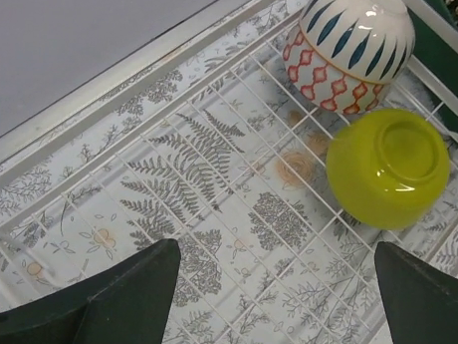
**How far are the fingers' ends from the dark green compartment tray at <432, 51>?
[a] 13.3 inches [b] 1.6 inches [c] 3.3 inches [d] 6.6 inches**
[a] 13.3 inches

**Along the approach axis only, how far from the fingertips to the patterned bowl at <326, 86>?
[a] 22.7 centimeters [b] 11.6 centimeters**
[a] 22.7 centimeters

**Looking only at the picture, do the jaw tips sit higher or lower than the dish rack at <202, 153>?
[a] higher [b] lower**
[b] lower

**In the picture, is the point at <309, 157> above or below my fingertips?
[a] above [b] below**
[a] above

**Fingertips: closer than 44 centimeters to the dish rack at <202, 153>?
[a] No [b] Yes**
[b] Yes

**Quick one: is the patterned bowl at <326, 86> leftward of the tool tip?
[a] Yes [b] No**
[b] No

